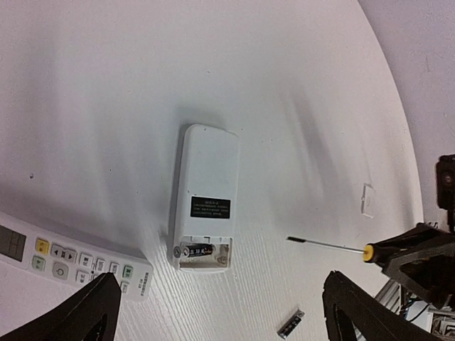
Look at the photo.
<question>Operator check: the black label located at (204, 207) left or right of TCP?</question>
<answer>Left, that's it.</answer>
<question>Going 200mm along the direction the fingers point: short of the battery located at (196, 250) still?</question>
<answer>no</answer>
<question>Is the white remote located at (55, 257) at a distance of less than 70mm from the tips of the gripper fingers?</question>
<answer>no</answer>
<question>Robot self-check: advance 40mm in gripper direction; still short of the black label located at (204, 207)?</question>
<answer>yes</answer>
